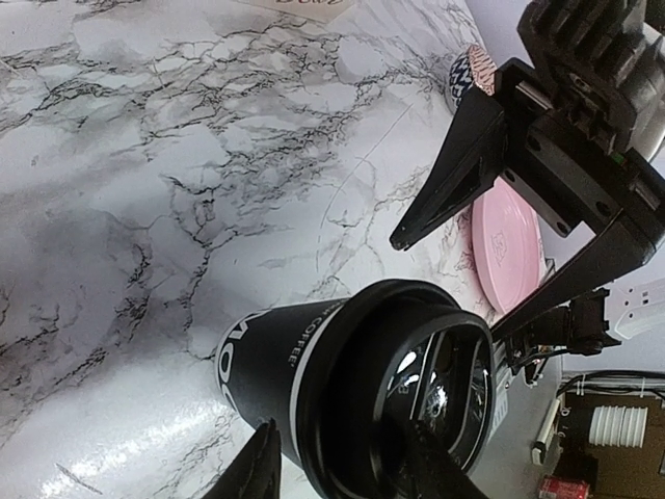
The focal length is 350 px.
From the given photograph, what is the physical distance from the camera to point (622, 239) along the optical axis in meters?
0.099

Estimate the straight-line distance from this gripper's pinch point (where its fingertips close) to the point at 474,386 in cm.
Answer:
6.1

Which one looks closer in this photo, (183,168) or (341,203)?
(183,168)

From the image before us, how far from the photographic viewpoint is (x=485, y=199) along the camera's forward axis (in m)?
0.400

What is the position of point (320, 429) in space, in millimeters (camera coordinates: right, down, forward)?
(-5, 50, 93)

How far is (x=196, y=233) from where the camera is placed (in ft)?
0.590

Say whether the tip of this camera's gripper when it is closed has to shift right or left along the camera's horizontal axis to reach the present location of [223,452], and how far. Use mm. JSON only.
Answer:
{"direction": "left", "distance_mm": 67}

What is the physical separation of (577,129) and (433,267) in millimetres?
217

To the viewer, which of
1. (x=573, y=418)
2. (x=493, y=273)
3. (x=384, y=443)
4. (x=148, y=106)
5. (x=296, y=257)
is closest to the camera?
(x=384, y=443)

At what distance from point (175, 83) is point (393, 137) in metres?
0.192

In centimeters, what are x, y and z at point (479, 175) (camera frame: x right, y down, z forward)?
(6.7, -3.9, 15.6)

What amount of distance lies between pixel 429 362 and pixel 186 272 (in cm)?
13.1

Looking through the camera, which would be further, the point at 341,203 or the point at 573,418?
the point at 573,418

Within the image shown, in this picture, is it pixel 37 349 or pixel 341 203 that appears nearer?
pixel 37 349

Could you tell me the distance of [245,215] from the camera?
0.657ft

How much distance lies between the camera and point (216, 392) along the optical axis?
0.176 metres

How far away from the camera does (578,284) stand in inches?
4.33

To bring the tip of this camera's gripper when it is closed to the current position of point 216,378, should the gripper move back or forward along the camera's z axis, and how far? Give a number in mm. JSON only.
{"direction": "forward", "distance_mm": 85}

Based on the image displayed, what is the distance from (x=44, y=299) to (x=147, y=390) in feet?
0.225

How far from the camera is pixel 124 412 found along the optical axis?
14.2cm

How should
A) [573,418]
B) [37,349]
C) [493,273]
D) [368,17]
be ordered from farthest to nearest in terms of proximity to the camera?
1. [573,418]
2. [493,273]
3. [368,17]
4. [37,349]

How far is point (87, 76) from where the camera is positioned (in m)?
0.139

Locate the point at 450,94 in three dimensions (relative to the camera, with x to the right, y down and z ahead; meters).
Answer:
(0.127, -0.184, 0.357)

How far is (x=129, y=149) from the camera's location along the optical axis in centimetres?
15.6

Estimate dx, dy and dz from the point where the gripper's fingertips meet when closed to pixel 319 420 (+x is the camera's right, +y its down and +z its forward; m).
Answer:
(-0.007, -0.006, 0.000)

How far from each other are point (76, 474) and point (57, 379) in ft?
0.167

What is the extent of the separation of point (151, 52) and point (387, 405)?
0.217 meters
